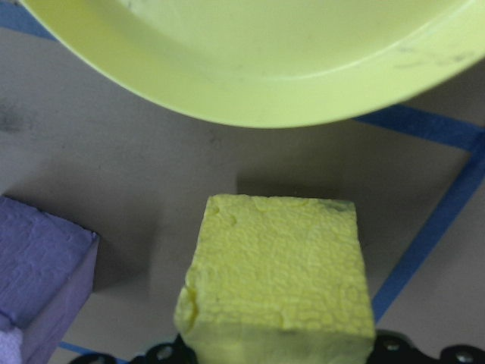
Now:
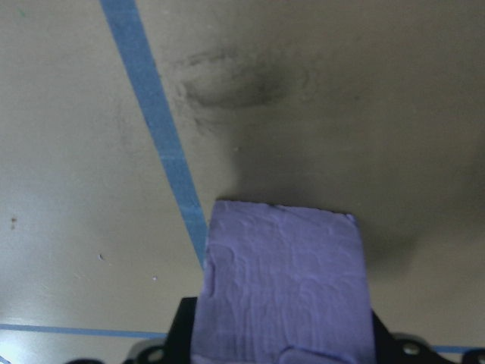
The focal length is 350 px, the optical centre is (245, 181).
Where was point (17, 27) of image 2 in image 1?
out of view
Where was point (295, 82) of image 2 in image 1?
[24, 124]
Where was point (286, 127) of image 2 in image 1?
[22, 151]
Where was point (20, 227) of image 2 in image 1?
out of view
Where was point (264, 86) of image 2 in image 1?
[5, 120]
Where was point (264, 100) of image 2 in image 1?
[7, 129]
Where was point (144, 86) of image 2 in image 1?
out of view
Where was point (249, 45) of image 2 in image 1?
out of view
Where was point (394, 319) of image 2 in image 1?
[128, 337]
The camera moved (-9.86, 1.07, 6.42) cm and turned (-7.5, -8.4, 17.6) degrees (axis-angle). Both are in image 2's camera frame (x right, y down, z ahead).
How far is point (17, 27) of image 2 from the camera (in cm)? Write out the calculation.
Match in image 1: out of view, so can't triangulate
Depth by eye ≈ 10.3 cm
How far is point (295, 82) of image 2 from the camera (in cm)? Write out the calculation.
Match in image 1: (24, 124)
Lens distortion: small
With the camera's turn undone = (24, 124) rotated by (7.5, 8.4, -17.6) degrees = (74, 141)
Parallax in x = 74 - 295 = -221 px
Pixels from centre = 74 - 245 = -171 px
Depth = (focal length · move right - pixels from centre · move ahead) / parallax = (350 · (-9.86) - (-171) · 6.42) / (-221) = (-3451 - (-1097.82)) / (-221) = -2353.18 / (-221) = 10.6 cm
